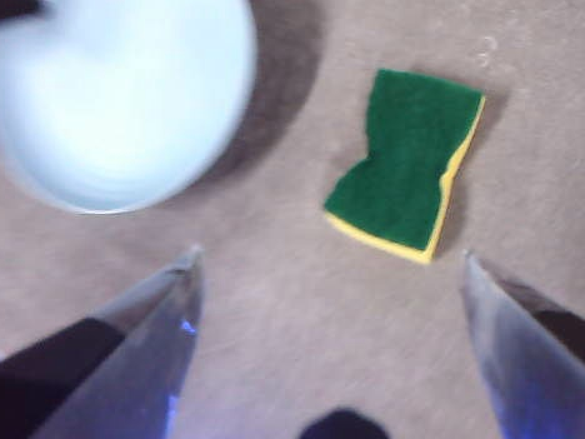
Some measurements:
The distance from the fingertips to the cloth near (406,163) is 0.192m.
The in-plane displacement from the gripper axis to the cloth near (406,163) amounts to 0.042m to the right and 0.047m down.
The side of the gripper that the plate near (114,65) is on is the left.
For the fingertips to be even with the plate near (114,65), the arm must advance 0.301m.
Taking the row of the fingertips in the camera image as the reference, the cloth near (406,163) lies above it.
